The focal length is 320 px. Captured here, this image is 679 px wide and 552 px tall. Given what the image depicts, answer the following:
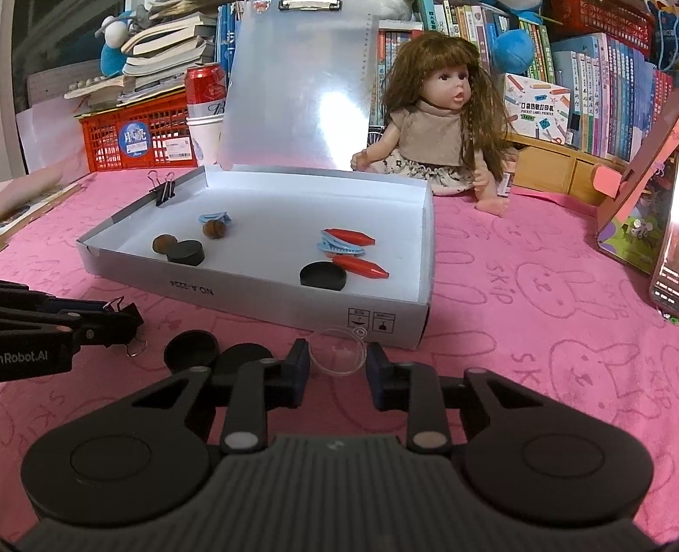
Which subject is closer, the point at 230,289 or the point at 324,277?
the point at 230,289

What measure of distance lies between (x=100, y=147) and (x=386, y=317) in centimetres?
76.4

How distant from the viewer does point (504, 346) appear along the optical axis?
191 mm

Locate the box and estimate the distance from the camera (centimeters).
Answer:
(261, 293), 18.9 centimeters

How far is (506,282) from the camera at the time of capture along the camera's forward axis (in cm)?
24.9

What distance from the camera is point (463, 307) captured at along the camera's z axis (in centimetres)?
22.3

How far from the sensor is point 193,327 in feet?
0.65

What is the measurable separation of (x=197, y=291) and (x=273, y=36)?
0.44 metres

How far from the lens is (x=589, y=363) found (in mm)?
171

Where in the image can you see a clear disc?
(337, 349)

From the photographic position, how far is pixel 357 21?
38.3cm

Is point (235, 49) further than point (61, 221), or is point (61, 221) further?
point (235, 49)

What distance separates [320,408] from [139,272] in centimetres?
16.8

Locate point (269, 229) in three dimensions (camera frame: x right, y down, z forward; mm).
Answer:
(-68, -45, 304)

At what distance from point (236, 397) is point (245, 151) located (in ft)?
1.46

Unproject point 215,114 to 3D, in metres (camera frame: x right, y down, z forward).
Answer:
(-0.189, -0.247, 0.424)

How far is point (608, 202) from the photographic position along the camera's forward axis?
307mm

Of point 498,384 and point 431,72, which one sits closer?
point 498,384

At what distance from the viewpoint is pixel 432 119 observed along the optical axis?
14.71 inches
